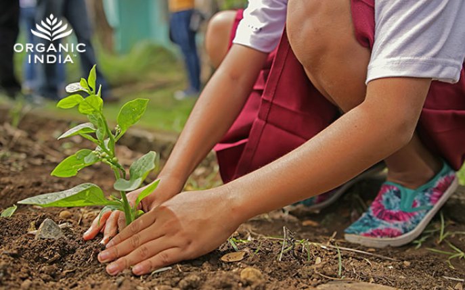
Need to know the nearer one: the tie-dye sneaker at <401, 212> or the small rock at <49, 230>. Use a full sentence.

The nearer to the camera, of the tie-dye sneaker at <401, 212> and the small rock at <49, 230>, is the small rock.

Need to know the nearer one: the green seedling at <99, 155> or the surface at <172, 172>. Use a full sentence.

The nearer to the camera, of the green seedling at <99, 155> and the surface at <172, 172>, is the green seedling at <99, 155>.

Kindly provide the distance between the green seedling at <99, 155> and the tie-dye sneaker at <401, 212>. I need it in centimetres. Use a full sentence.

distance from the green seedling at <99, 155> to the tie-dye sneaker at <401, 212> is roughly 49.6 cm

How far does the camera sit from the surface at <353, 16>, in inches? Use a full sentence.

The distance between the lens and the surface at <353, 16> is 40.5 in.

